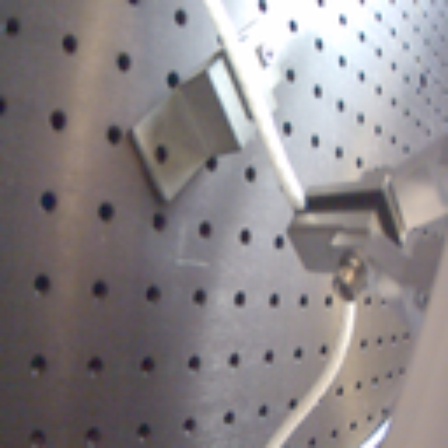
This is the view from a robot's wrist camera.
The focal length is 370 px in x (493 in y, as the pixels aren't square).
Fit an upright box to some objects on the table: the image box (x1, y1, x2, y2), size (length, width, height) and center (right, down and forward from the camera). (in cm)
1. metal angle bracket: [130, 52, 256, 203]; [4.4, 3.0, 2.9]; [-1.2, -3.0, 15.5] cm

